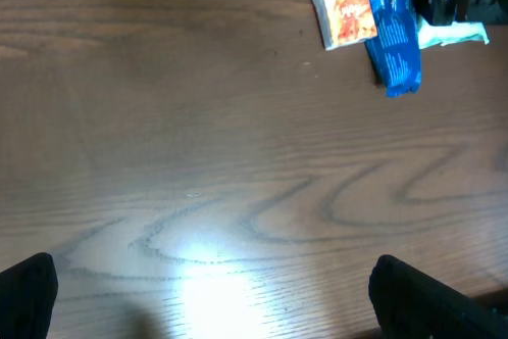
The separation between the fingertips and the blue packet measures 14.1 inches.
